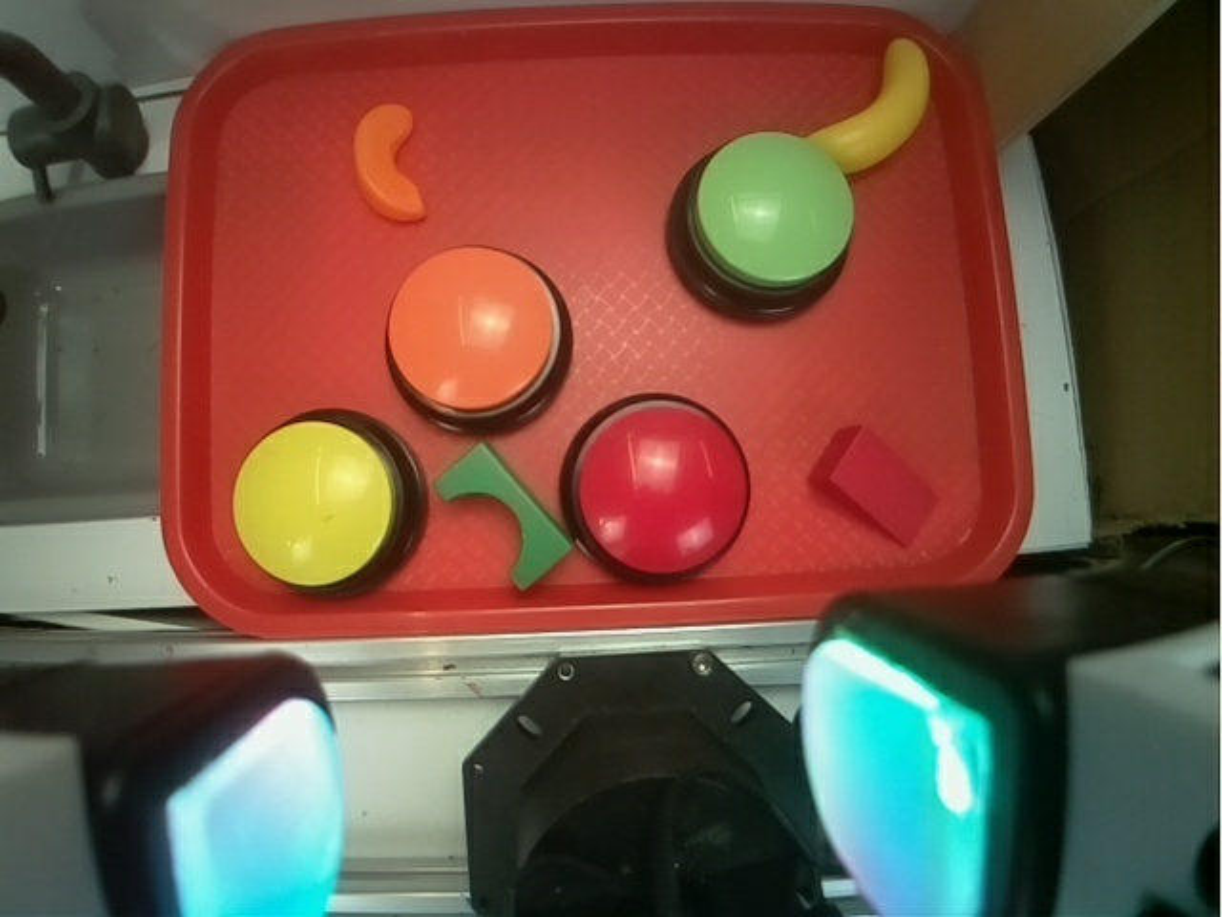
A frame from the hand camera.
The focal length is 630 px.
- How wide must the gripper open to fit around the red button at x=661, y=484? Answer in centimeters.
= 8.1
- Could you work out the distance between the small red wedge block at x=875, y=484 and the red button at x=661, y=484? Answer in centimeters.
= 10.7
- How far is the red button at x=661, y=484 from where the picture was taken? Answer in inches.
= 10.6
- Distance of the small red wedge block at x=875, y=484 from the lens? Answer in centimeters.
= 29.3
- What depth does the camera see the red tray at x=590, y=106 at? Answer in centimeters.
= 31.3
